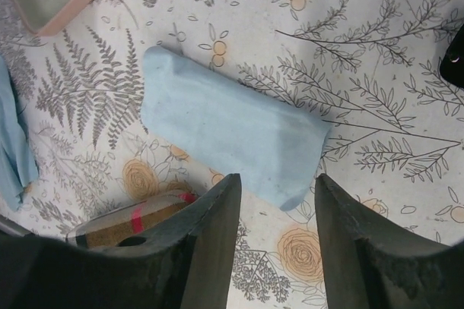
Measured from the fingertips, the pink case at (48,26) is 23.4 centimetres away.
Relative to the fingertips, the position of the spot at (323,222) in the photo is lower.
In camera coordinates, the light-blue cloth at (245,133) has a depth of 21.5 centimetres.
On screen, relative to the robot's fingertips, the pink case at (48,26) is higher.
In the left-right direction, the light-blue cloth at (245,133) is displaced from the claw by 2.1 centimetres to the left.
